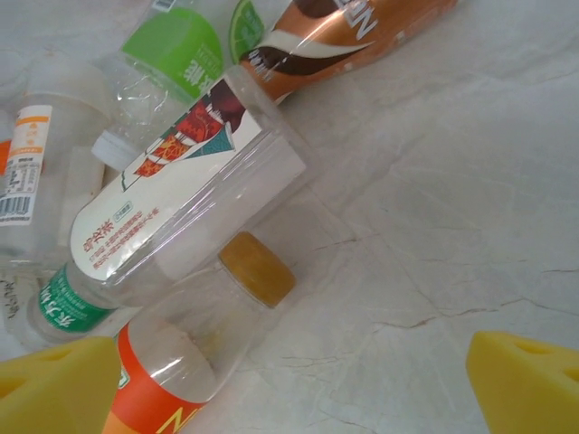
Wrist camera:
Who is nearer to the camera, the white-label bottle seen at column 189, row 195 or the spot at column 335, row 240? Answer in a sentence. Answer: Weighing the white-label bottle seen at column 189, row 195 against the spot at column 335, row 240 for camera distance, the nearer is the white-label bottle seen at column 189, row 195.
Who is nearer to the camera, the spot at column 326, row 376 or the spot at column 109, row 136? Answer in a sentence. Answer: Weighing the spot at column 326, row 376 against the spot at column 109, row 136 for camera distance, the nearer is the spot at column 326, row 376.
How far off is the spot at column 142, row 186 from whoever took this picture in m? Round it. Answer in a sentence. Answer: In this image, the depth of the spot at column 142, row 186 is roughly 0.17 m.
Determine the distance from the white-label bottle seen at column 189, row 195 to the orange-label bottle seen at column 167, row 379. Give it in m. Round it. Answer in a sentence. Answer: The 3D distance between the white-label bottle seen at column 189, row 195 and the orange-label bottle seen at column 167, row 379 comes to 0.08 m.
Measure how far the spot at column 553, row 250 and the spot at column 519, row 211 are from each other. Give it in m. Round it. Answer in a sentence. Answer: The real-world distance between the spot at column 553, row 250 and the spot at column 519, row 211 is approximately 0.02 m.
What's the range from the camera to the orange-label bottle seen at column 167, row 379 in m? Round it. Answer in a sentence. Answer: Seen from the camera, the orange-label bottle seen at column 167, row 379 lies at a depth of 0.16 m.
